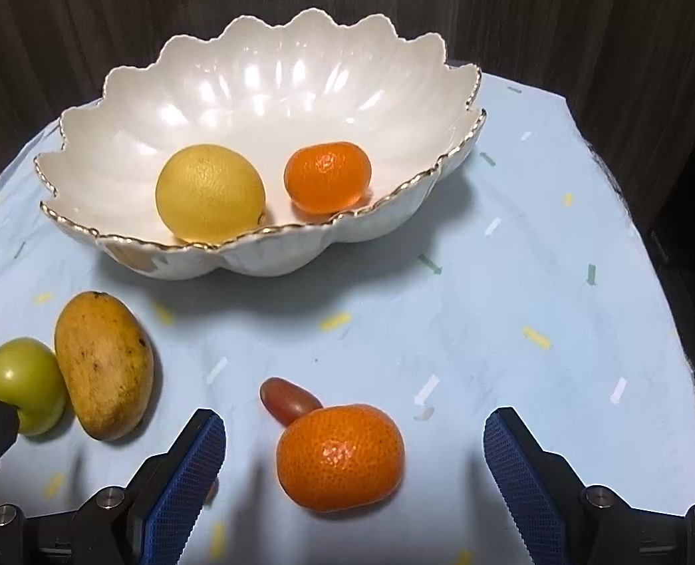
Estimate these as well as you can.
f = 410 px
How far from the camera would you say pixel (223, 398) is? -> Roughly 17.2 cm.
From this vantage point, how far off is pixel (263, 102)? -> Roughly 31.3 cm.
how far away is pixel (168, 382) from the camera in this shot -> Roughly 17.7 cm.
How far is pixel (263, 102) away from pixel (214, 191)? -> Roughly 16.5 cm.
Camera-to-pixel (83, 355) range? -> Roughly 15.4 cm.
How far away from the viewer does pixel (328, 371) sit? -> Roughly 17.8 cm.
